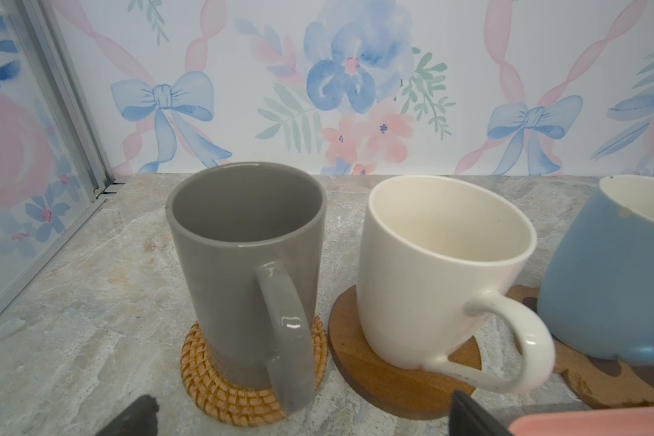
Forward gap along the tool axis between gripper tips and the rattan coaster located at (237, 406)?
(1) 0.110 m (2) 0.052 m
2
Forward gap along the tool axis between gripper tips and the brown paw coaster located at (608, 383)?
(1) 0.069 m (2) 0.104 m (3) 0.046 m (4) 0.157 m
1
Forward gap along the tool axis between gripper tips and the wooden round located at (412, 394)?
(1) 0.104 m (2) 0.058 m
2
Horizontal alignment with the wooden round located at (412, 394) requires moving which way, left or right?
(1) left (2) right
2
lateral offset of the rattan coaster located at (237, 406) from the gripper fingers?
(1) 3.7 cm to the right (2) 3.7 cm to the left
2
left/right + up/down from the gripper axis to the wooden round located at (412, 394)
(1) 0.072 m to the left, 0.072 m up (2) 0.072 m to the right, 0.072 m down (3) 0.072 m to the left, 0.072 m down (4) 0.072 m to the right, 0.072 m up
2
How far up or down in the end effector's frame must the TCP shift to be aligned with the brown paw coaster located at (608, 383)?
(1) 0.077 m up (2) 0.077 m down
2
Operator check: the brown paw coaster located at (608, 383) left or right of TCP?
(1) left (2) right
2
